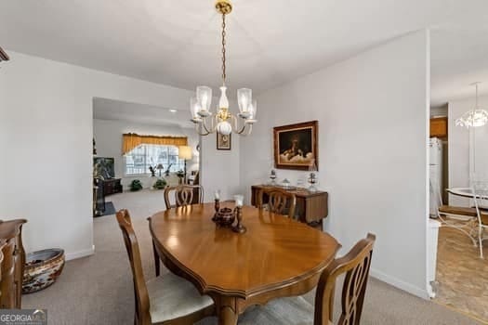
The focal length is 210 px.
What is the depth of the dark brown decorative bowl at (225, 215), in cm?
171.1
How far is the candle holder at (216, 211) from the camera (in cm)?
193.3
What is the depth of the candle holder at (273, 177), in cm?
359.0
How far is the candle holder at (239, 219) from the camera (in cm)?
162.0
